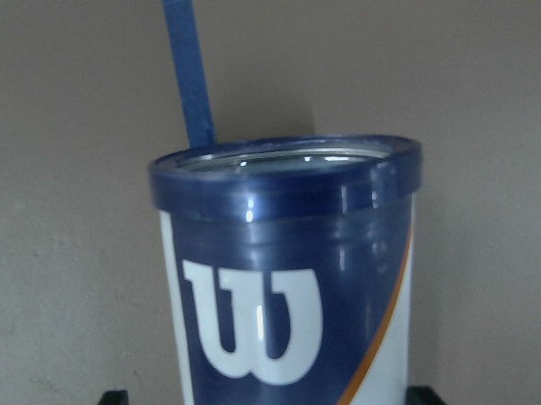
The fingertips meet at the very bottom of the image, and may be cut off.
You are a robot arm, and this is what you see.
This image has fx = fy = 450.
1. Estimate how far from the lens the can @ [288, 233] is.
105 millimeters
2. left/right + up/down from the tool axis to the can @ [288, 233]
right by 2 millimeters, then up by 64 millimeters
